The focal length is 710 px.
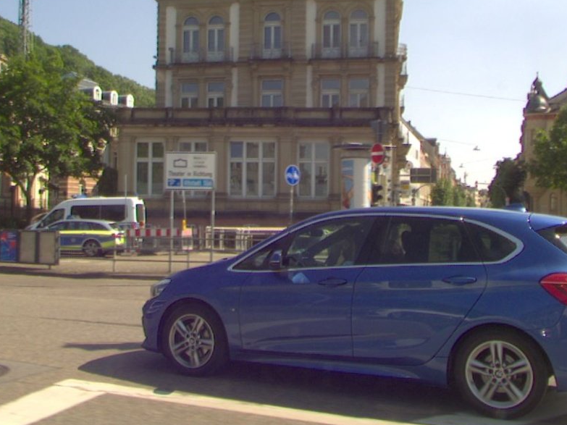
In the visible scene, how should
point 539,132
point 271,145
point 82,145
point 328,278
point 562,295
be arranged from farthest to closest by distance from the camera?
1. point 539,132
2. point 271,145
3. point 82,145
4. point 328,278
5. point 562,295

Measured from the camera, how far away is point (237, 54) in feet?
147

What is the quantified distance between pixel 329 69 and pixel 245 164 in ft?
31.1

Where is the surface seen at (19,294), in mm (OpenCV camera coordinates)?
(-5253, 1566, 13843)

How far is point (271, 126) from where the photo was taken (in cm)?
3756

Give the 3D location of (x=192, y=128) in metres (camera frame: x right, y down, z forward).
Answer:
(-4.89, -4.36, 37.97)

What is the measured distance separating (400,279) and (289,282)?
3.10 ft

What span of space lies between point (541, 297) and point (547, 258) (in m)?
0.31

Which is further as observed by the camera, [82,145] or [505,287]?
[82,145]

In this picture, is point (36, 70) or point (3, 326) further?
point (36, 70)

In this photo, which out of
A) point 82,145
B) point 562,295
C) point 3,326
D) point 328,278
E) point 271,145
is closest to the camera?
point 562,295

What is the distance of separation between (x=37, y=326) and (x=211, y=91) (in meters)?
43.6

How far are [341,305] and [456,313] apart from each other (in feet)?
3.00

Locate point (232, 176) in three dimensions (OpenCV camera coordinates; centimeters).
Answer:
(-322, -218, 4444)

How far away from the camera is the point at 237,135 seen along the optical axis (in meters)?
37.8

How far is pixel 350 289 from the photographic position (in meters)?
5.83

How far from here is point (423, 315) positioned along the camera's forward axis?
5568mm

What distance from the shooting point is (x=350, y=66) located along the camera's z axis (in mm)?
43525

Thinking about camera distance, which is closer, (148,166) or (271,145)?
(148,166)

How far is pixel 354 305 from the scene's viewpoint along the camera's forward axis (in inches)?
229

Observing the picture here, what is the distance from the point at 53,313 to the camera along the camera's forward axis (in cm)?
1099

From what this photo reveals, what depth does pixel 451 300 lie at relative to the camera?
5.51 metres

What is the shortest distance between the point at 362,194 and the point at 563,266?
21447 mm
